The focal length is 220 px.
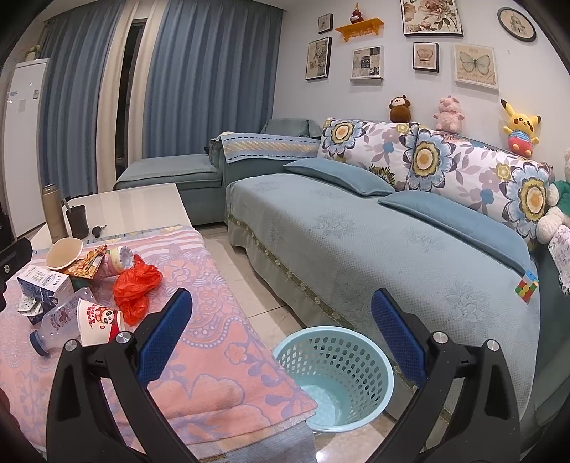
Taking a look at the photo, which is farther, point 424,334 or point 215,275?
point 215,275

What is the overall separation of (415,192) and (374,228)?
13.22 inches

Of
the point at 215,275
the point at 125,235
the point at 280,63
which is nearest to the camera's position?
the point at 215,275

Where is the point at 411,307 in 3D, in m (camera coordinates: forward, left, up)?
(0.388, -0.268, -0.162)

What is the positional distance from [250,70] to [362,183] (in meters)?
2.141

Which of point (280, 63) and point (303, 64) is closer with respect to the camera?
point (303, 64)

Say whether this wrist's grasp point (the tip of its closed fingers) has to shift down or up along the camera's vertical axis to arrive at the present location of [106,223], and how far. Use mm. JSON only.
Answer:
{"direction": "up", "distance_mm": 64}

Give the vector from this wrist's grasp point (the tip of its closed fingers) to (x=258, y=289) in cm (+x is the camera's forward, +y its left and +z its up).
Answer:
(85.7, 11.9, -23.1)

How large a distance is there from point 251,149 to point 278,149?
0.180 meters

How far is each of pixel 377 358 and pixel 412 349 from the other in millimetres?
461

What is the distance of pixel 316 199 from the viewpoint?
0.831m

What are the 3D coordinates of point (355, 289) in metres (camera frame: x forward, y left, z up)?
(0.521, -0.178, -0.146)

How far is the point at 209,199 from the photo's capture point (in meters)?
1.392

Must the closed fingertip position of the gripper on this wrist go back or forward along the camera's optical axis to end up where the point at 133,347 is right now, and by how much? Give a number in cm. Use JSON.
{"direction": "back", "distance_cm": 7.1}

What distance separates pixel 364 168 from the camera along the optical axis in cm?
107.8

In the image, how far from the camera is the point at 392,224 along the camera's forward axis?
2.117 feet

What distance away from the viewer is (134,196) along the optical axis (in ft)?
2.862

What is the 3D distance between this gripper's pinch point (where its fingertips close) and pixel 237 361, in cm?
18.6

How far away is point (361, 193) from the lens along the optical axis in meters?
0.887

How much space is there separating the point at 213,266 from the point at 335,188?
71.7cm

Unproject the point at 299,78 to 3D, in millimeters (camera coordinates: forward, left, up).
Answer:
(1874, -158, 1573)

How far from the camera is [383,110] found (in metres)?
1.233

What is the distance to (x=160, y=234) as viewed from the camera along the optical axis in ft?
1.781

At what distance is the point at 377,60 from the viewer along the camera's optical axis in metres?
1.120

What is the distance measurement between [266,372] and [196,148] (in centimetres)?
237.1

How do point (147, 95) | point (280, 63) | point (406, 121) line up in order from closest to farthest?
point (406, 121) < point (147, 95) < point (280, 63)

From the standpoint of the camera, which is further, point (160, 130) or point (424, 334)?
point (160, 130)
